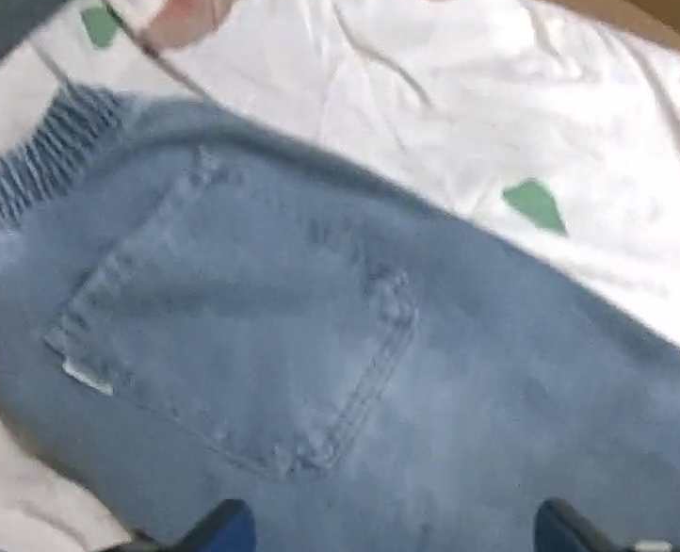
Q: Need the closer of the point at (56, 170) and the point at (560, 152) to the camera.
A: point at (56, 170)
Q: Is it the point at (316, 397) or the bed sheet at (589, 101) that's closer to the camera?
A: point at (316, 397)
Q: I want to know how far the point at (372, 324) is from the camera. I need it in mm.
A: 361
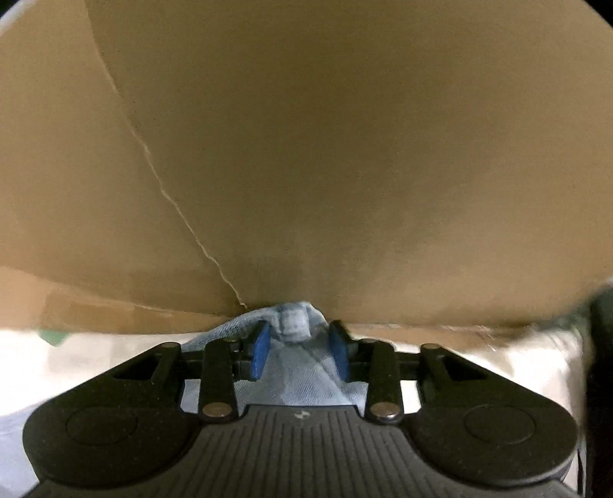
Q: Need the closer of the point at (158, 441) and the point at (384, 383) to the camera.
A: point at (158, 441)
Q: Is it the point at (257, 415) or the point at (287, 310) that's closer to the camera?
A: point at (257, 415)
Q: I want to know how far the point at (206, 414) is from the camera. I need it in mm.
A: 53
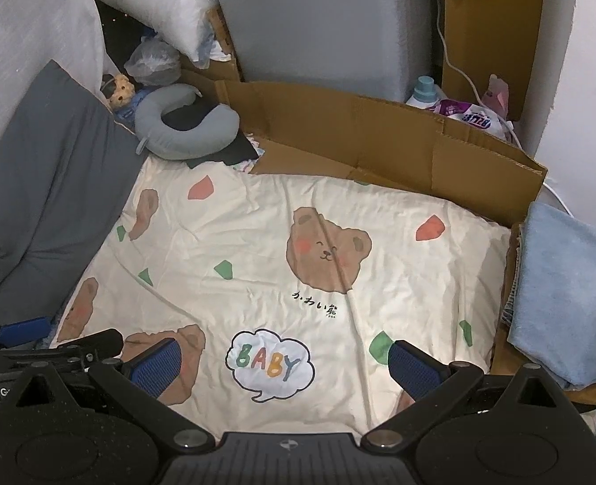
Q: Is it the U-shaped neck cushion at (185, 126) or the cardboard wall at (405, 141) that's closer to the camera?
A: cardboard wall
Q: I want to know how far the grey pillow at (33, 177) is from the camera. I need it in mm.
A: 603
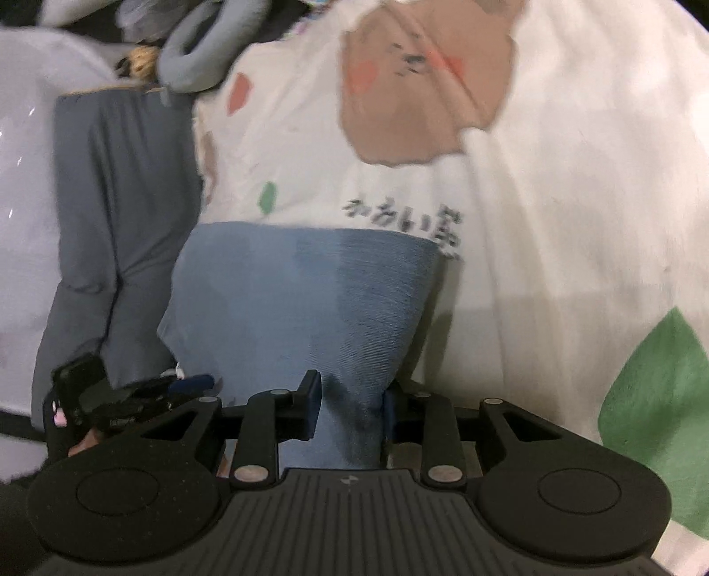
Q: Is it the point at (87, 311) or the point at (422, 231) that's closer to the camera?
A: point at (422, 231)
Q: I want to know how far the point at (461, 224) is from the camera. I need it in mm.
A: 123
